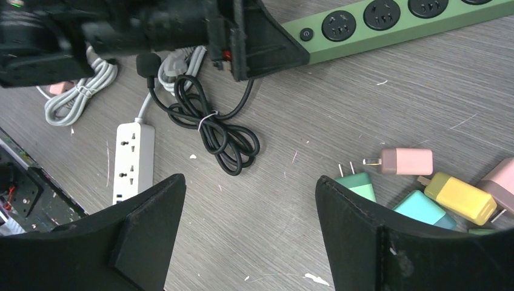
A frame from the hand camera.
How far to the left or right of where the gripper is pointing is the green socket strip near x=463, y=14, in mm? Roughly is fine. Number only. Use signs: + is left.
-214

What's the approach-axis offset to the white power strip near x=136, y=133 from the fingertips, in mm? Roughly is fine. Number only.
191

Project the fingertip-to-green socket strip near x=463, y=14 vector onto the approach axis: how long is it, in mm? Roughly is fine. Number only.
188

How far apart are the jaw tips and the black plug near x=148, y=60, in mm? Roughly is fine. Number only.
335

